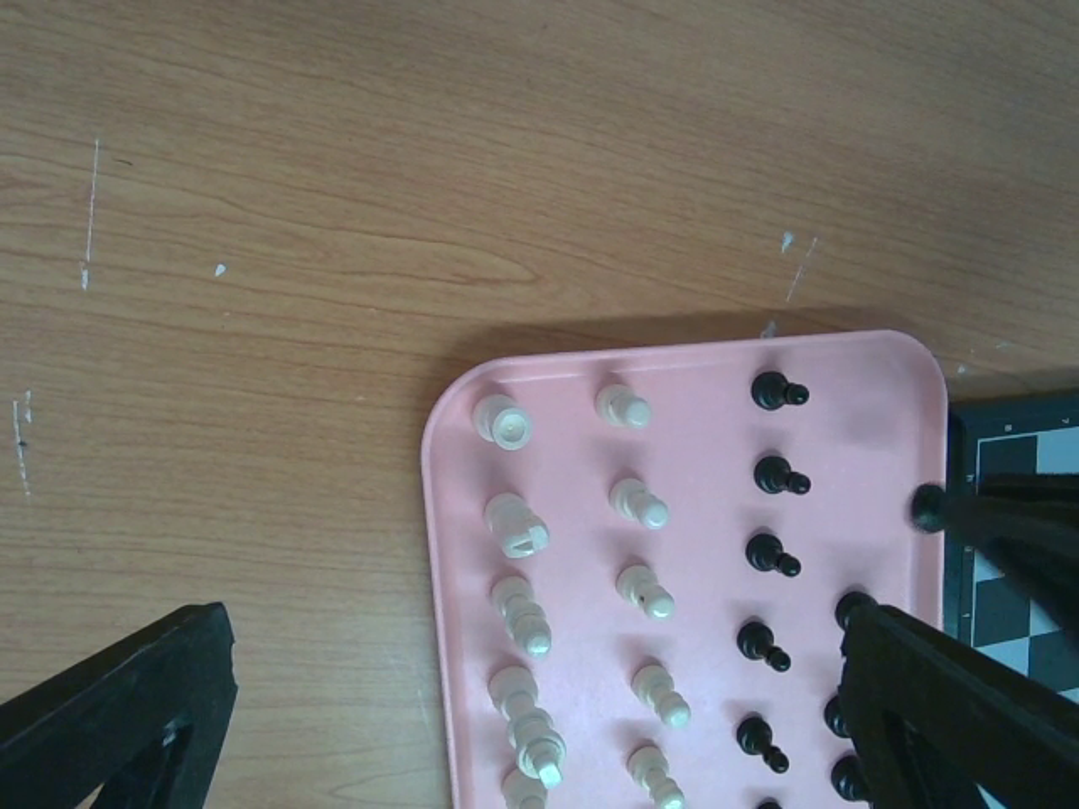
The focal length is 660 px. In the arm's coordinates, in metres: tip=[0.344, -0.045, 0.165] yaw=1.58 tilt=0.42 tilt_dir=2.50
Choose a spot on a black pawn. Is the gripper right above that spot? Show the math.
Black pawn: pixel (766, 555)
Going straight down, the gripper lands at: (434, 468)
Error right in the picture ≈ 0.135 m
Error up in the picture ≈ -0.045 m
Picture right, in the arm's axes = (cos(yaw), sin(yaw)) = (cos(1.58), sin(1.58)) = (-0.009, 1.000)
Picture up, in the arm's axes = (-sin(yaw), cos(yaw)) = (-1.000, -0.009)
Move = error right × picture right + error up × picture up = 0.135 × (-0.009, 1.000) + (-0.045) × (-1.000, -0.009) = (0.044, 0.135) m
New position = tip + move = (0.344, -0.045) + (0.044, 0.135) = (0.388, 0.090) m
Length of the move = √(0.044² + 0.135²) = 0.142 m
Lined up (within 0.02 m)? 0.142 ≥ 0.02, so no
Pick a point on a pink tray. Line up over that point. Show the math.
Pink tray: pixel (867, 437)
Going straight down, the gripper lands at: (434, 468)
Error right in the picture ≈ 0.185 m
Error up in the picture ≈ 0.002 m
Picture right, in the arm's axes = (cos(yaw), sin(yaw)) = (cos(1.58), sin(1.58)) = (-0.009, 1.000)
Picture up, in the arm's axes = (-sin(yaw), cos(yaw)) = (-1.000, -0.009)
Move = error right × picture right + error up × picture up = 0.185 × (-0.009, 1.000) + 0.002 × (-1.000, -0.009) = (-0.004, 0.185) m
New position = tip + move = (0.344, -0.045) + (-0.004, 0.185) = (0.340, 0.140) m
Length of the move = √((-0.004)² + 0.185²) = 0.185 m
Lined up to begin with (within 0.02 m)? 0.185 ≥ 0.02, so no
